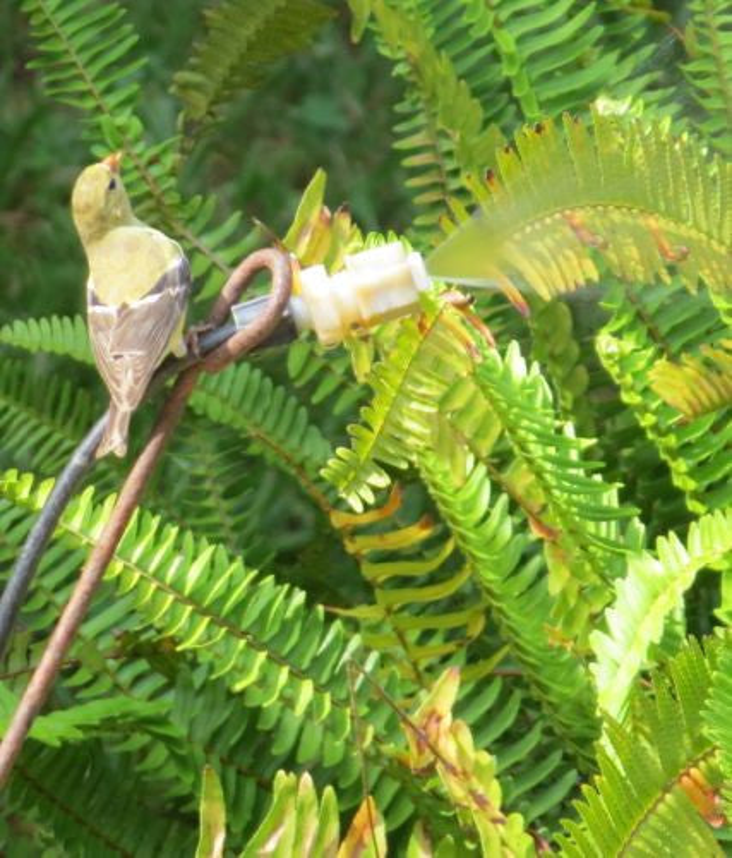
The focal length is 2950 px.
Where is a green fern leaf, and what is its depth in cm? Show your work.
Location: (513, 598)
Opposite edges: (427, 453), (585, 752)
Size in pixels = √((585 − 427)² + (752 − 453)²) = 338 px
Physical size ≈ 14.1 cm
Depth = focal length × physical size ÷ size in pixels = 2950 × 14.1 ÷ 338 = 123.1 cm
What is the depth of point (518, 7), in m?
1.445
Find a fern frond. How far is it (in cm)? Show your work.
Location: (558, 488)
Opposite edges: (506, 350), (599, 608)
Size in pixels = √((599 − 506)² + (608 − 350)²) = 274 px
Physical size ≈ 11.3 cm
Depth = focal length × physical size ÷ size in pixels = 2950 × 11.3 ÷ 274 = 121.7 cm
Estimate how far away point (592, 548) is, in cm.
124.7
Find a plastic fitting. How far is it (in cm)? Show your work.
Location: (359, 292)
Opposite edges: (294, 318), (424, 266)
Size in pixels = √((424 − 294)² + (318 − 266)²) = 140 px
Physical size ≈ 4.8 cm
Depth = focal length × physical size ÷ size in pixels = 2950 × 4.8 ÷ 140 = 101.1 cm
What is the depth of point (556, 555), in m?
1.243
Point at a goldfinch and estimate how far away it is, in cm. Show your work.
Location: (127, 292)
Opposite edges: (114, 155), (124, 453)
Size in pixels = √((124 − 114)² + (453 − 155)²) = 298 px
Physical size ≈ 11.5 cm
Depth = focal length × physical size ÷ size in pixels = 2950 × 11.5 ÷ 298 = 113.8 cm
